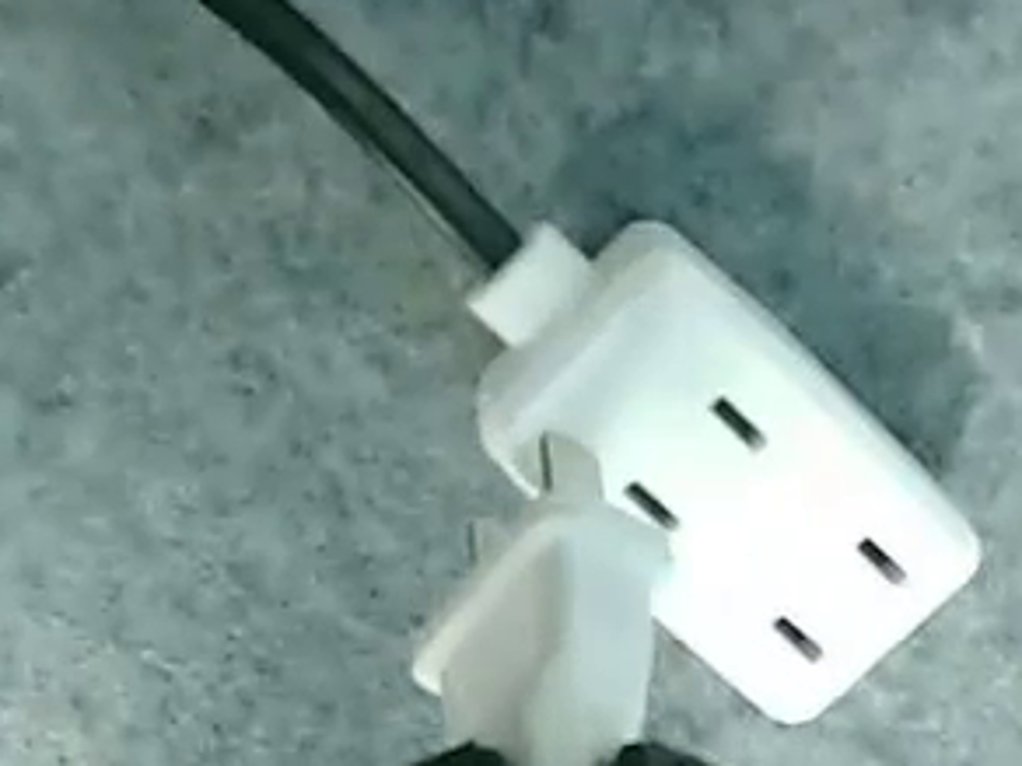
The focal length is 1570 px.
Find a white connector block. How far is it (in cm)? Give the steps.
Pixel: (820, 543)
Edges: (512, 267), (893, 648)
Size in the image = sqrt((893 - 512)^2 + (648 - 267)^2) = 539 px
Real size ≈ 5.5 cm
Depth = focal length * real size / size in the image = 1570 * 5.5 / 539 = 16.0 cm
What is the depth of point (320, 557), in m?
0.183
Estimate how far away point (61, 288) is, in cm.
16.9
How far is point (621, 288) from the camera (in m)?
0.150
